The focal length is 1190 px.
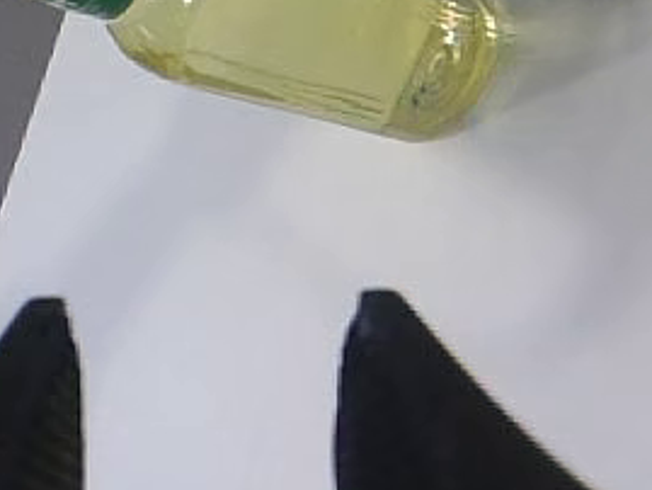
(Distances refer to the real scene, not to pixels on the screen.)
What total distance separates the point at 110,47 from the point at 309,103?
0.879ft

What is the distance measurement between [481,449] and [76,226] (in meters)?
0.587

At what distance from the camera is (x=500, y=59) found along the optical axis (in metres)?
0.437

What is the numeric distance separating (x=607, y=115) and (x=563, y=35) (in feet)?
0.117

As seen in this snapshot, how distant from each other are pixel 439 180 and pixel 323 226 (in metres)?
0.066

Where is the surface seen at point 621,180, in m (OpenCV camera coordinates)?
(0.094, -0.021, 0.394)

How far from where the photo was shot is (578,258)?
40.4 centimetres

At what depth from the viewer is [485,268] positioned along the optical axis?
1.420 ft

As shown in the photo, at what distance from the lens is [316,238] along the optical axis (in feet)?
1.650

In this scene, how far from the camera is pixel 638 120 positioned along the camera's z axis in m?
0.391

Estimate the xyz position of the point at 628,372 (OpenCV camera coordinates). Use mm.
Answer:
(92, 38, 386)

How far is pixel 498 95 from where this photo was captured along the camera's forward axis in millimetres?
437

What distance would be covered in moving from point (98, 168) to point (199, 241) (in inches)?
4.41

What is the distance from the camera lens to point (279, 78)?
405 mm

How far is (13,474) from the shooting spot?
0.285ft

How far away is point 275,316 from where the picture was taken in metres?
0.518

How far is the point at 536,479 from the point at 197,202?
19.32 inches

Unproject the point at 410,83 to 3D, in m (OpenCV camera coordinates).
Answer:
(0.031, -0.058, 0.432)
